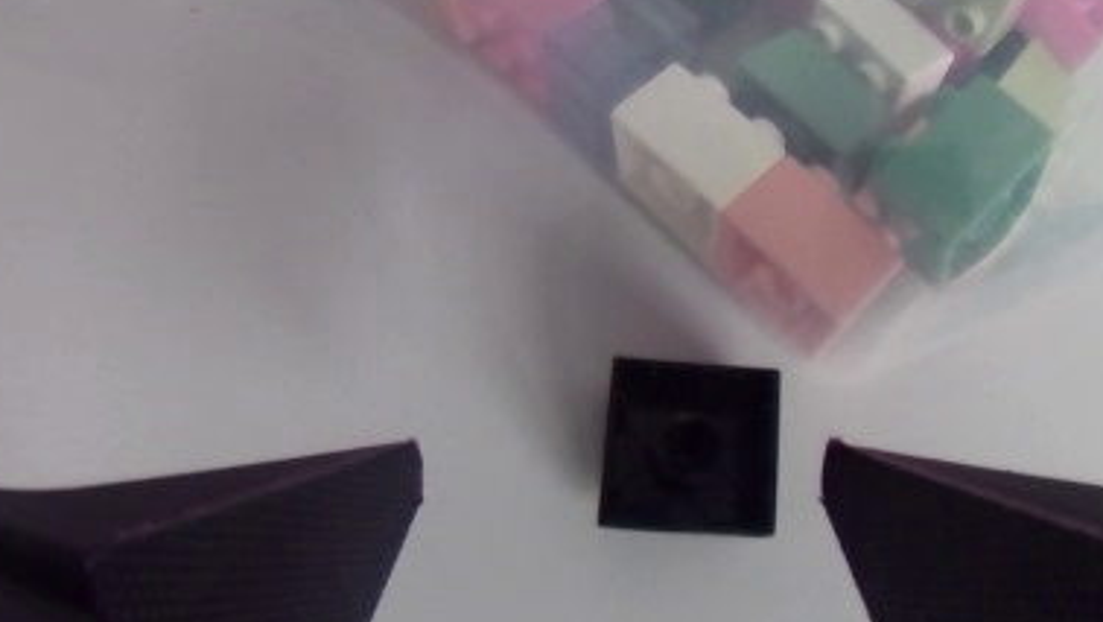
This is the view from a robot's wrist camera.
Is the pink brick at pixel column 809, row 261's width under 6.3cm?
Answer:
Yes
